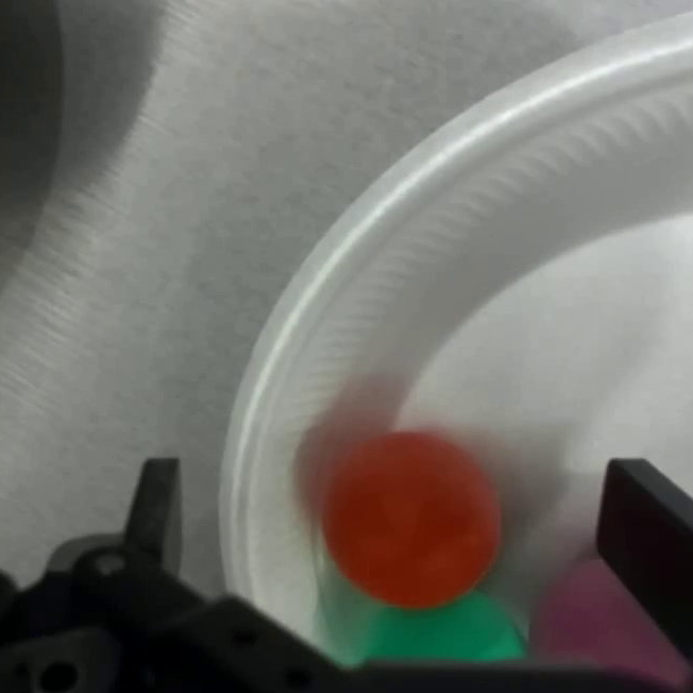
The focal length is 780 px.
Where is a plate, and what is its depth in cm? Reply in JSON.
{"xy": [608, 285], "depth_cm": 17.0}
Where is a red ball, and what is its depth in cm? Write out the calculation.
Location: (409, 506)
Opposite edges: (322, 520), (499, 520)
Size in the image = 499 - 322 = 177 px
Actual size ~ 3.8 cm
Distance from the camera = focal length * actual size / size in the image = 780 * 3.8 / 177 = 16.7 cm
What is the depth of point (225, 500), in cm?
18.5
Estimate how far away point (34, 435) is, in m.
0.232
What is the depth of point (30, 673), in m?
0.112
